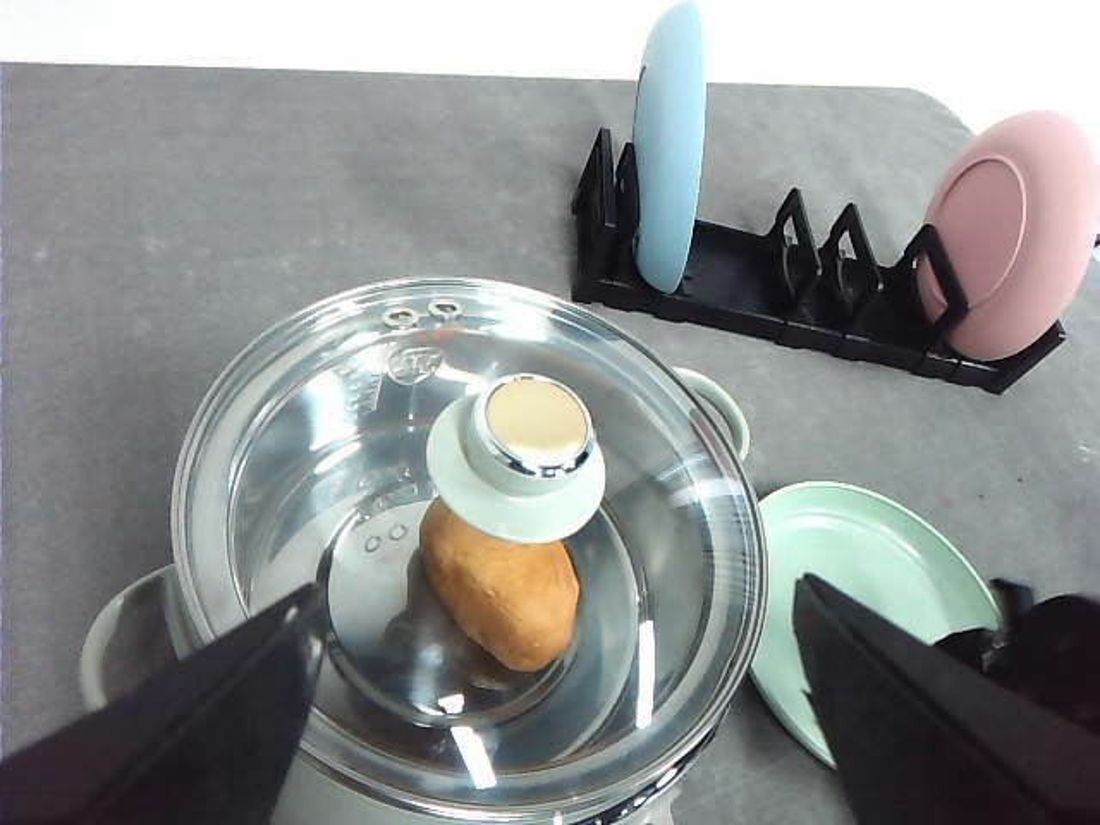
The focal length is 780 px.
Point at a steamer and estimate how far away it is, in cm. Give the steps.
Pixel: (464, 568)
Edge pixels: (174, 551), (763, 551)
Span in the image = 763 - 174 = 589 px
Actual span ≈ 24.1 cm
Distance = focal length * actual span / span in the image = 780 * 24.1 / 589 = 31.9 cm
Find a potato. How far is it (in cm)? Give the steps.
Pixel: (501, 585)
Edge pixels: (423, 568), (575, 618)
Span in the image = sqrt((575 - 423)^2 + (618 - 568)^2) = 160 px
Actual span ≈ 7.8 cm
Distance = focal length * actual span / span in the image = 780 * 7.8 / 160 = 38.0 cm
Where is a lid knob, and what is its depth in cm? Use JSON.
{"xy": [514, 456], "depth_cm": 27.5}
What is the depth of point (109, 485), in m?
0.428
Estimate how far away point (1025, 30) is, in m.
1.023
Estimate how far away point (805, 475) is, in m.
0.591
